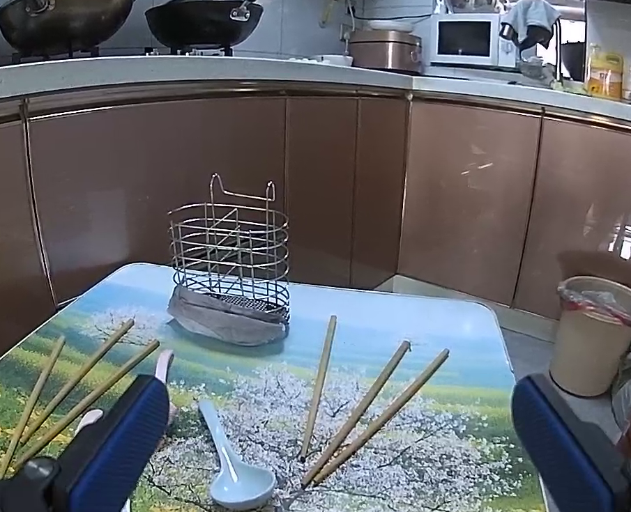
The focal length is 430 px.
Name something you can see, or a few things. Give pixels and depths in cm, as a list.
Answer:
- pale spoon (235, 466): 31.7 cm

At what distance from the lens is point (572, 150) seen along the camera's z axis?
3.454 feet

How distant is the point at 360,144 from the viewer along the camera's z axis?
3.859 feet

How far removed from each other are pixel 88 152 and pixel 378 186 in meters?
0.907

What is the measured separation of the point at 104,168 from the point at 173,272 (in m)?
0.206

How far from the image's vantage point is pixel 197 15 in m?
0.900

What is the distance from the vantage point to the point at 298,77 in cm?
89.9

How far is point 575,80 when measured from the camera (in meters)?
1.463

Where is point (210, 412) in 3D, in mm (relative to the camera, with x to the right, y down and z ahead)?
(-97, 142, 365)

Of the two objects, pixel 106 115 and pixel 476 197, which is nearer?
pixel 106 115

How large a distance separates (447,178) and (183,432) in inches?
47.56

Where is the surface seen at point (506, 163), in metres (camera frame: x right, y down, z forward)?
(0.583, -0.285, 1.201)

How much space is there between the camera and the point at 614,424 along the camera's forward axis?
87.5cm

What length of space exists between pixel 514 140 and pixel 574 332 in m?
0.592

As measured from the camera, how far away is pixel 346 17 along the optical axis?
1823 millimetres

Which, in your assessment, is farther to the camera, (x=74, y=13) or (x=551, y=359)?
(x=551, y=359)

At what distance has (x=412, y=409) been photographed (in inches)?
15.42

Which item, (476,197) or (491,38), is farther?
(491,38)
